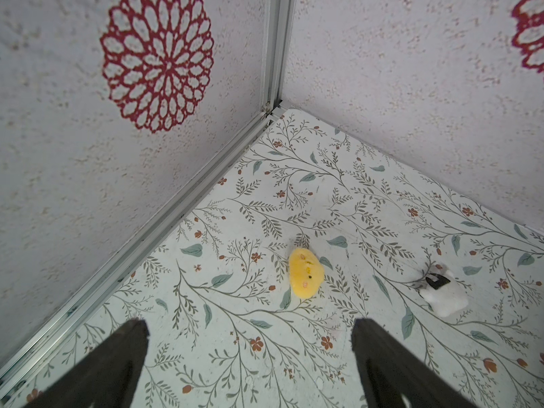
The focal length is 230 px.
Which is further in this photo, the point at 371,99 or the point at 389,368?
the point at 371,99

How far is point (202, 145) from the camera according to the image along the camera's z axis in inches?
16.96

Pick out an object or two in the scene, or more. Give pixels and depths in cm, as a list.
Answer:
- small yellow toy (305, 277): 30.9 cm

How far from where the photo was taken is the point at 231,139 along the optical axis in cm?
50.6

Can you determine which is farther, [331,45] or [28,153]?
[331,45]

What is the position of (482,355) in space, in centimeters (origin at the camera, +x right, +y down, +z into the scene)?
(26.4, 17.8, 30.9)

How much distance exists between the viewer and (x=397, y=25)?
0.352 m

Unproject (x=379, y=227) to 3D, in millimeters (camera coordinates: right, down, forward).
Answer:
(172, 35, 383)

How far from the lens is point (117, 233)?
0.355m

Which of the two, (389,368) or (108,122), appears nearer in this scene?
(389,368)

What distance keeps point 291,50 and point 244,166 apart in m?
0.249

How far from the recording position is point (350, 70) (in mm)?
428

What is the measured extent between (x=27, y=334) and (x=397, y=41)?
2.233 ft

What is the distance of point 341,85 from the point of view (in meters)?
0.455

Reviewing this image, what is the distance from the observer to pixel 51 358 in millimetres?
259

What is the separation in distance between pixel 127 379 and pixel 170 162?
35.0cm

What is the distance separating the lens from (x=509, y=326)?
0.329 m

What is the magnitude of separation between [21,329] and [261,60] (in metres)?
0.570
